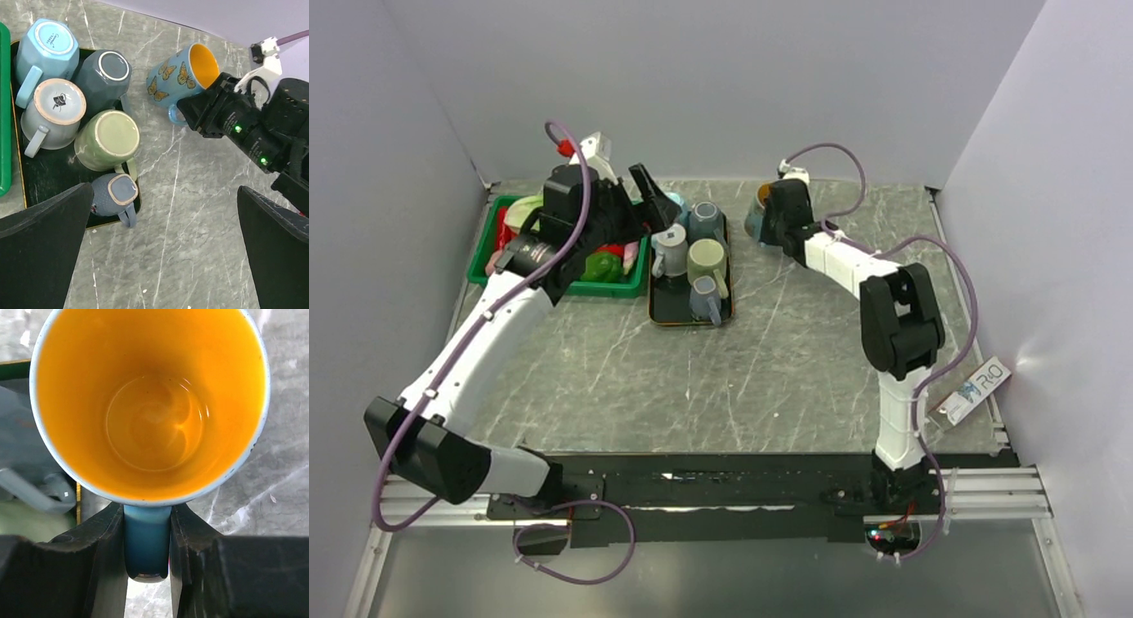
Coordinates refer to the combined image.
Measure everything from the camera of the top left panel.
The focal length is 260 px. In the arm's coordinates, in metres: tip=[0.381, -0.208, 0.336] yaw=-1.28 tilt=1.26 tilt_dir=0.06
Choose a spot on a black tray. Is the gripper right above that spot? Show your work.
Black tray: pixel (50, 177)
Going straight down, the gripper lands at: (55, 220)
Offset right in the image ≈ -0.018 m
Offset up in the image ≈ 0.065 m
Image right, in the arm's axes = (cos(yaw), sin(yaw)) = (cos(-1.28), sin(-1.28)) = (0.287, -0.958)
Image up, in the arm's axes = (-sin(yaw), cos(yaw)) = (0.958, 0.287)
Move = offset right × image right + offset up × image up = -0.018 × (0.287, -0.958) + 0.065 × (0.958, 0.287) = (0.057, 0.036) m
Goal = tip + move = (0.381, -0.208) + (0.057, 0.036) = (0.438, -0.172) m
Distance to move = √(0.057² + 0.036²) = 0.067 m
Lined up (within 0.02 m)? 0.067 ≥ 0.02, so no
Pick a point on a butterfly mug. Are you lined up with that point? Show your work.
Butterfly mug: pixel (181, 75)
Going straight down, the gripper lands at: (55, 220)
Offset right in the image ≈ 0.133 m
Offset up in the image ≈ 0.231 m
Image right, in the arm's axes = (cos(yaw), sin(yaw)) = (cos(-1.28), sin(-1.28)) = (0.287, -0.958)
Image up, in the arm's axes = (-sin(yaw), cos(yaw)) = (0.958, 0.287)
Move = offset right × image right + offset up × image up = 0.133 × (0.287, -0.958) + 0.231 × (0.958, 0.287) = (0.259, -0.061) m
Goal = tip + move = (0.381, -0.208) + (0.259, -0.061) = (0.640, -0.269) m
Distance to move = √(0.259² + (-0.061)²) = 0.266 m
Lined up (within 0.02 m)? 0.266 ≥ 0.02, so no
